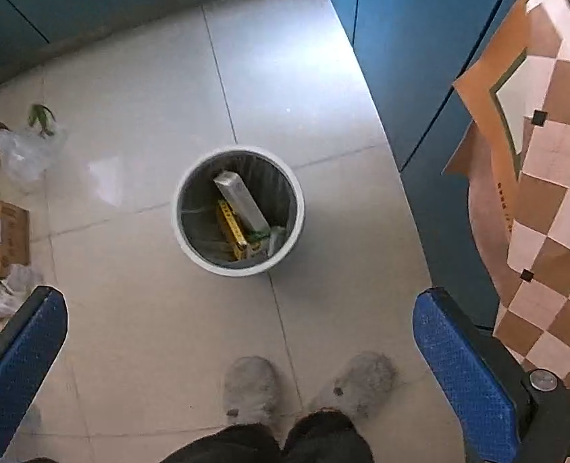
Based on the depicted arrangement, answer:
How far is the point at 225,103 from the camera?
104.8cm

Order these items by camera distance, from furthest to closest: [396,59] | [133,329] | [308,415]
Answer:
[133,329] > [308,415] > [396,59]

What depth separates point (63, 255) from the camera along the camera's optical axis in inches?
40.35

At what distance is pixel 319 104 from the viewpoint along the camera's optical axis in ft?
3.366

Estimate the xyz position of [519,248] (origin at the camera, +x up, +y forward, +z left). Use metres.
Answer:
(-0.022, 0.345, -0.213)

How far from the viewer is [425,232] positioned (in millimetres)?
830

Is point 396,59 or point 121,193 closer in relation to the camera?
point 396,59

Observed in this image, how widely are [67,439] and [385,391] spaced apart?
2.714 feet

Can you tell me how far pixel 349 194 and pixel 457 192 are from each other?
1.356ft

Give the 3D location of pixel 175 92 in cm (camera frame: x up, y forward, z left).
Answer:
(37.1, 106.8, 29.3)

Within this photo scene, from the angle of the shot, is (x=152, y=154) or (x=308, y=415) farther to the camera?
(x=152, y=154)

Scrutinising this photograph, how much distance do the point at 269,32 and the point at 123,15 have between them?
1.417ft

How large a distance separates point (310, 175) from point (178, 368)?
0.559 m

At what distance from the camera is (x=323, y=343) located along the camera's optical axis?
94.2 cm

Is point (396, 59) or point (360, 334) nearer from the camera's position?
point (396, 59)

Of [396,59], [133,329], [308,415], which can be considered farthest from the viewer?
[133,329]

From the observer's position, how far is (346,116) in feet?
3.328

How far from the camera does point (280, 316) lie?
96.0 centimetres

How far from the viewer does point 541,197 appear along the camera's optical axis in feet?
0.991

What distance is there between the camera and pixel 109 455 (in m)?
0.936

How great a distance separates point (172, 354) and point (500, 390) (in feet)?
3.208

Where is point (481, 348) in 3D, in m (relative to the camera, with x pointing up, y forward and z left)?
(-0.028, 0.088, -0.045)

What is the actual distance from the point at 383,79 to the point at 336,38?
33.3 cm
